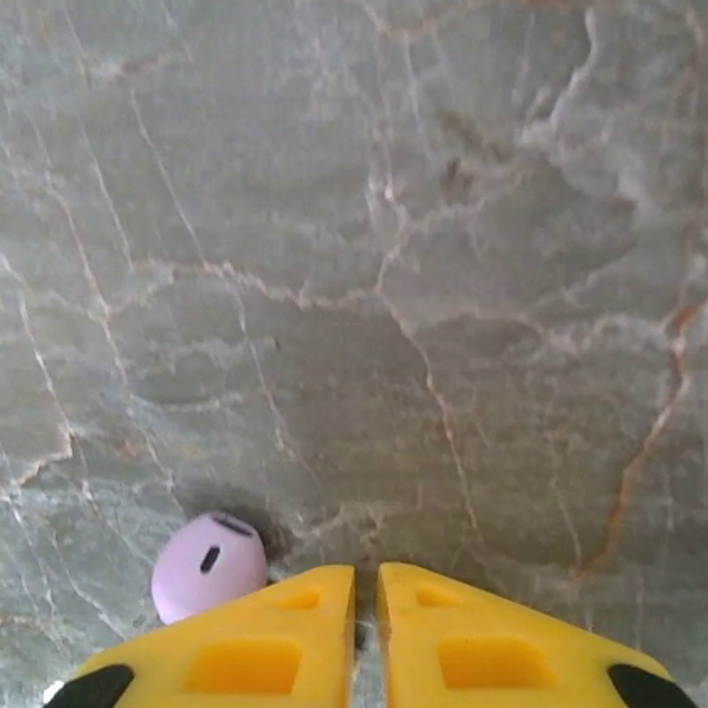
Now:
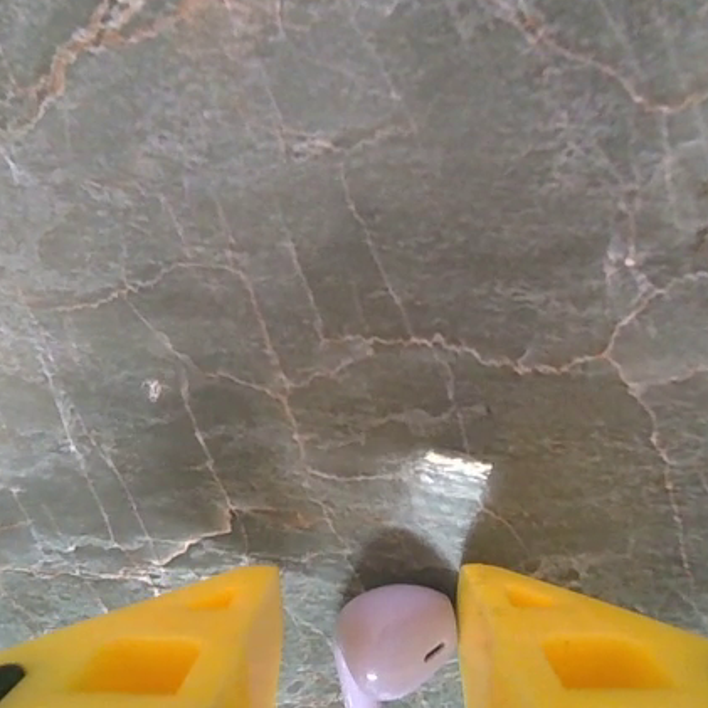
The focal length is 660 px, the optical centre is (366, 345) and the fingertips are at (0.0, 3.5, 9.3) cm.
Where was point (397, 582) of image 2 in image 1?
[214, 517]
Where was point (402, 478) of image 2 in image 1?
[210, 410]
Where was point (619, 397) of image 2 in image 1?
[393, 336]
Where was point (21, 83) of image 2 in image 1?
out of view
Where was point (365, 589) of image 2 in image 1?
[187, 522]
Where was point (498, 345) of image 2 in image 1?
[280, 276]
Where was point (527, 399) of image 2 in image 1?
[310, 334]
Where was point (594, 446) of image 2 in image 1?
[375, 387]
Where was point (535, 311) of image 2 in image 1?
[309, 243]
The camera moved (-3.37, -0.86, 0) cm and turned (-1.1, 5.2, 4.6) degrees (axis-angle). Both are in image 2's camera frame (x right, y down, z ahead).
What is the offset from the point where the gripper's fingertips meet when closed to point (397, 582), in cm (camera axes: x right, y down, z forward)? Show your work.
Match in image 1: (214, 517)
Lens distortion: small
With the camera's turn undone = (214, 517) rotated by (1.1, -5.2, -4.6) degrees = (165, 522)
Parallax in x = 165 - 397 = -232 px
Pixels from centre = 165 - 366 = -201 px
Depth = (focal length * move right - pixels from centre * move ahead) / parallax = (660 * (-3.37) - (-201) * 0) / (-232) = (-2224.2 - 0) / (-232) = -2224.2 / (-232) = 9.6 cm
Right of the camera = (x - centre x) * depth / focal length = (397 - 366) * 9.6 / 660 = 0.5 cm
Down from the camera = (y - centre y) * depth / focal length = (582 - 345) * 9.6 / 660 = 3.4 cm
Offset = (right, down, depth) - fingertips = (0.5, 3.4, 9.6) - (0.0, 3.5, 9.3) = (0.5, -0.1, 0.3) cm
Is that point where the fingertips would close? yes
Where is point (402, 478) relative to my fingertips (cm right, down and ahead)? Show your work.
Match in image 1: (210, 410)
Lens distortion: small
With the camera's turn undone = (210, 410) rotated by (1.1, -5.2, -4.6) degrees = (151, 414)
Parallax in x = 151 - 402 = -251 px
Pixels from centre = 151 - 366 = -215 px
Depth = (focal length * move right - pixels from centre * move ahead) / parallax = (660 * (-3.37) - (-215) * 0) / (-251) = (-2224.2 - 0) / (-251) = -2224.2 / (-251) = 8.9 cm
Right of the camera = (x - centre x) * depth / focal length = (402 - 366) * 8.9 / 660 = 0.5 cm
Down from the camera = (y - centre y) * depth / focal length = (478 - 345) * 8.9 / 660 = 1.8 cm
Offset = (right, down, depth) - fingertips = (0.5, 1.8, 8.9) - (0.0, 3.5, 9.3) = (0.5, -1.7, -0.4) cm
Is that point where the fingertips would close? maybe
